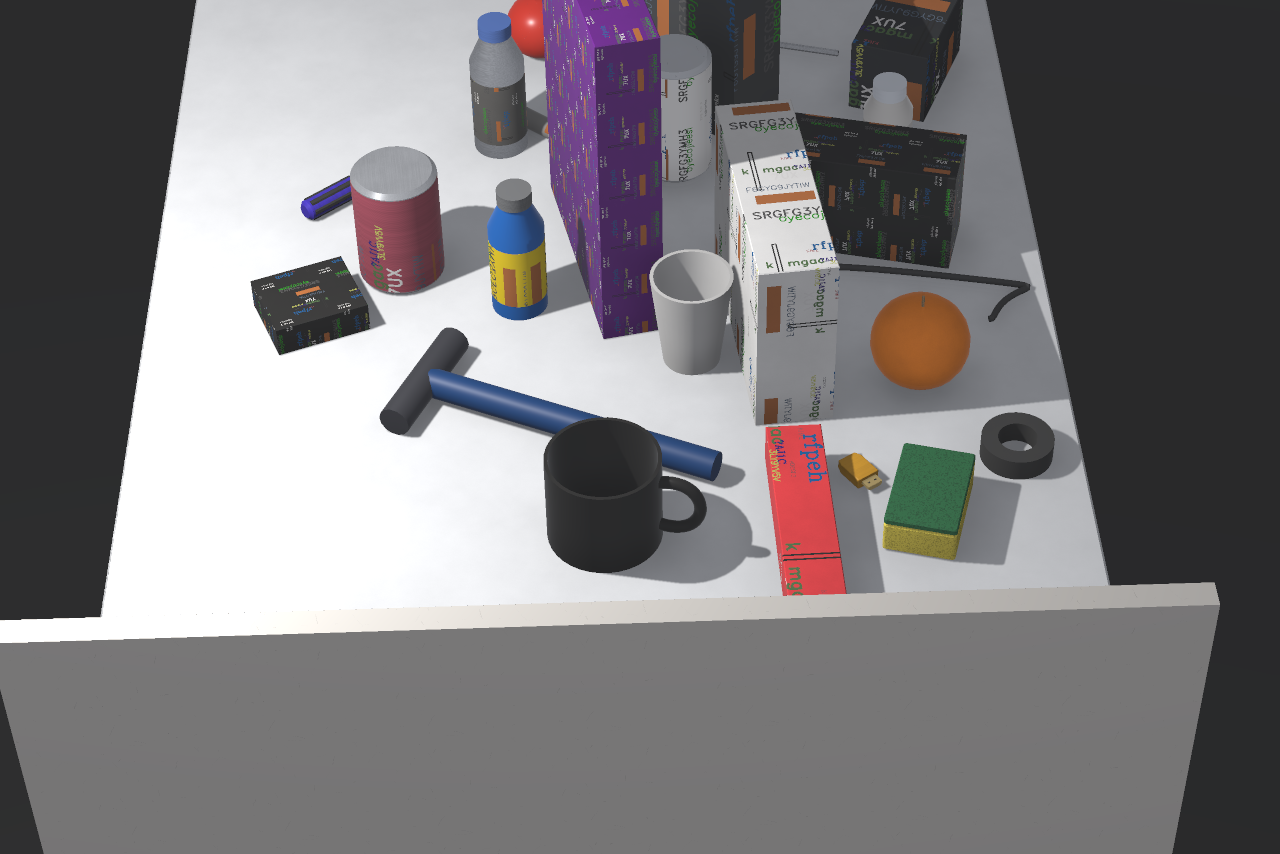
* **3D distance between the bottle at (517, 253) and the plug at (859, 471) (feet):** 1.1
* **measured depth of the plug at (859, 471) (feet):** 7.2
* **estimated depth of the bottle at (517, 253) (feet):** 7.5
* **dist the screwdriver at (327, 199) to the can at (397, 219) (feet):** 0.5
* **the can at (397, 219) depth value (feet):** 7.5
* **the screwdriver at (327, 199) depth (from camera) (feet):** 8.0
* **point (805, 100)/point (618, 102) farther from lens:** point (805, 100)
